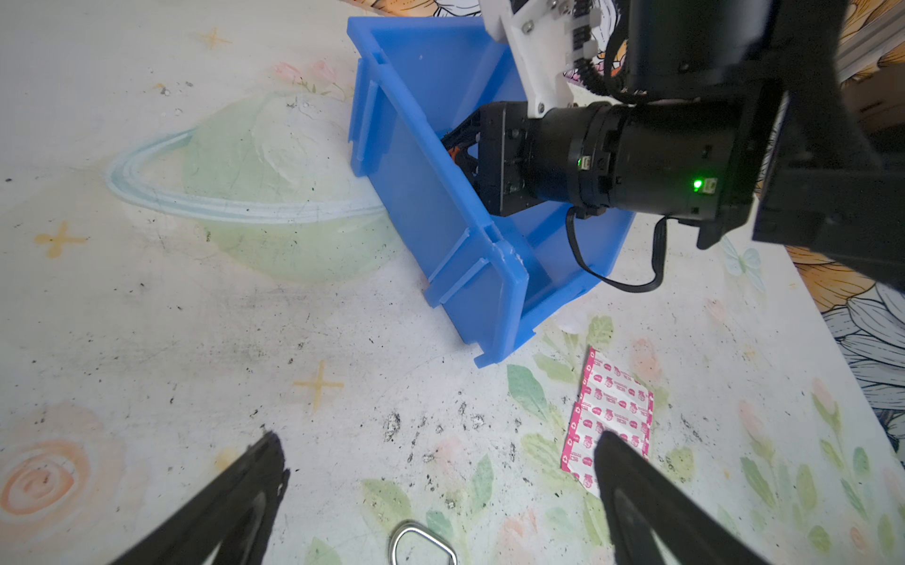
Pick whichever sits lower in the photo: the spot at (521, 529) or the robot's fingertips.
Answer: The spot at (521, 529)
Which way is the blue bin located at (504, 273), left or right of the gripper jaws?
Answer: Right
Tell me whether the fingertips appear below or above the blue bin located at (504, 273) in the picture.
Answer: Below
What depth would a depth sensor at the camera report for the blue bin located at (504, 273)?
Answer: 7.2 in
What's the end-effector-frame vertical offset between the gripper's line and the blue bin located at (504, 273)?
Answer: Up by 0.2 in
